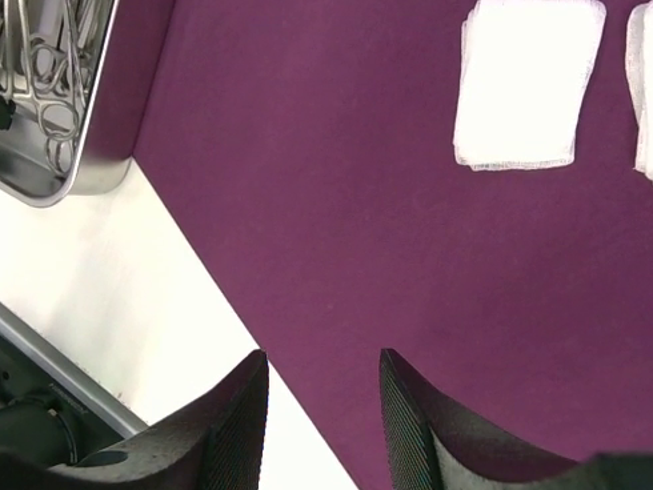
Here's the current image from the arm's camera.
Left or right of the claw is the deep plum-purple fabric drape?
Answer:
right
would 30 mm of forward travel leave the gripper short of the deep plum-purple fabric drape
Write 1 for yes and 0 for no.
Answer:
1
